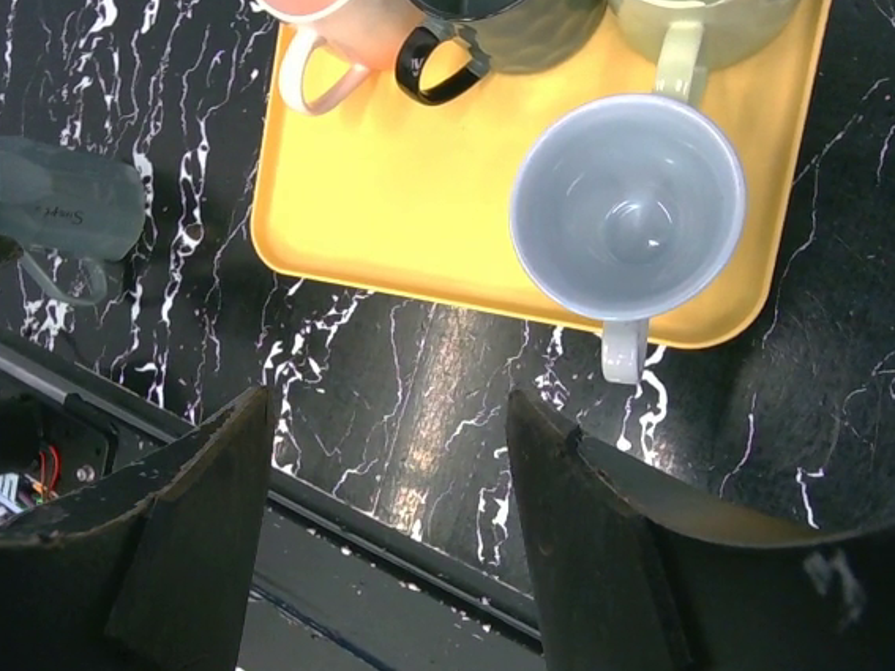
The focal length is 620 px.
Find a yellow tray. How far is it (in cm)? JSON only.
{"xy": [384, 191], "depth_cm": 38.4}
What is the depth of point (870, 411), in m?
0.278
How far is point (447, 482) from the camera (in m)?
0.370
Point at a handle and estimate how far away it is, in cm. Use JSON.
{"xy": [622, 344], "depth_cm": 24.3}
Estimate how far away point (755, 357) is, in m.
0.298
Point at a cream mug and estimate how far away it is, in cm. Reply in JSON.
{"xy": [668, 13], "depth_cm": 23.5}
